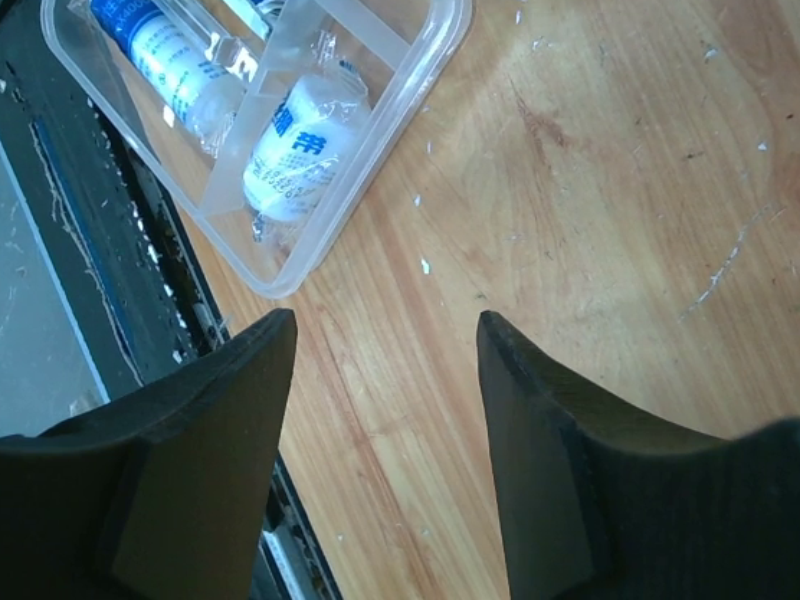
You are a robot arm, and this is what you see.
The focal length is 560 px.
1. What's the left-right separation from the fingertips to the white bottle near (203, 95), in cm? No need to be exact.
left 8
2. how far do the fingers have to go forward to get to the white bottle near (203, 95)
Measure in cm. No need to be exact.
12
